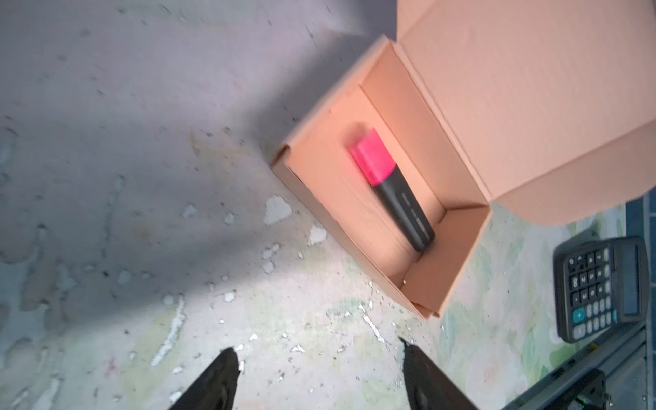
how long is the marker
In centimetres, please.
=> The estimated length of the marker is 10.6cm.
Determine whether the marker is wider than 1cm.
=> Yes
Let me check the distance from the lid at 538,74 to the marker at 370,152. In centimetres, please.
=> A straight line from the lid at 538,74 to the marker at 370,152 would be 10.2cm long.
